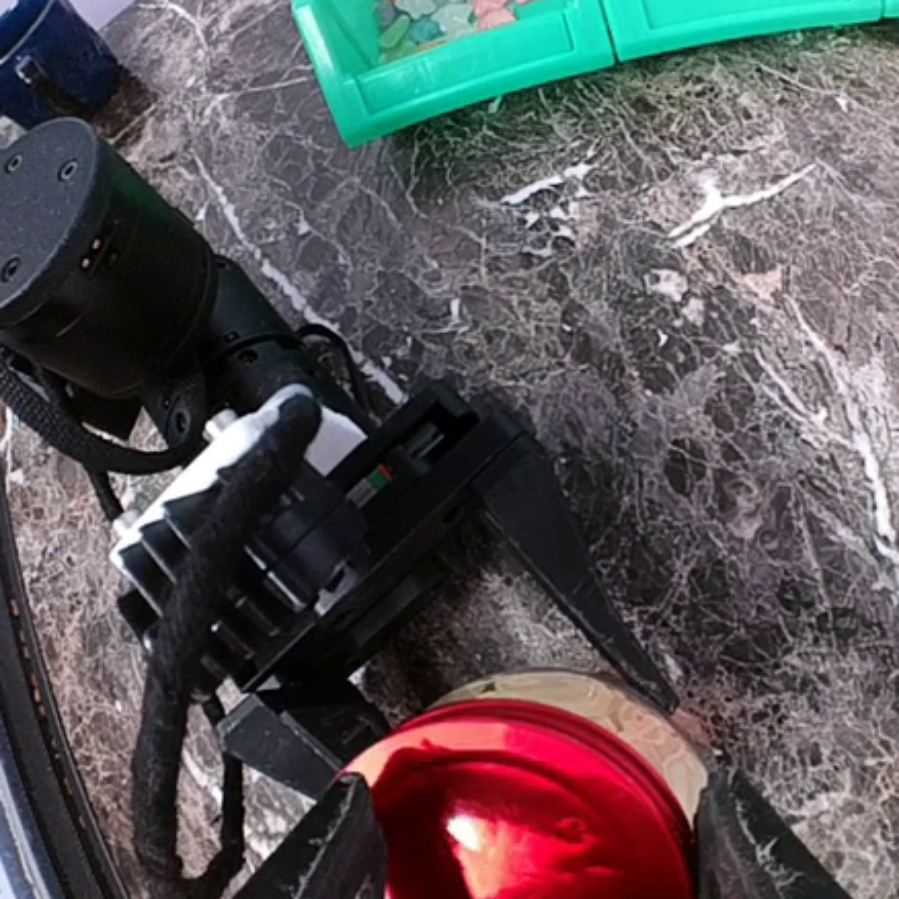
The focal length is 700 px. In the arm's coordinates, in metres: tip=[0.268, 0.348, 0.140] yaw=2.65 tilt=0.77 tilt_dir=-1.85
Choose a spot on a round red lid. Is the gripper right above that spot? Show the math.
Round red lid: at (524, 830)
Going straight down, the gripper lands at: (537, 807)
Offset right in the picture ≈ -0.002 m
Offset up in the picture ≈ -0.003 m
Picture right, in the arm's axes = (cos(yaw), sin(yaw)) = (cos(2.65), sin(2.65)) = (-0.882, 0.472)
Picture up, in the arm's axes = (-sin(yaw), cos(yaw)) = (-0.472, -0.882)
Move = offset right × picture right + offset up × picture up = -0.002 × (-0.882, 0.472) + (-0.003) × (-0.472, -0.882) = (0.003, 0.002) m
Target = tip + move = (0.268, 0.348) + (0.003, 0.002) = (0.271, 0.350) m
Distance to move = √(0.003² + 0.002²) = 0.004 m
Lined up (within 0.02 m)? 0.004 < 0.02, so yes
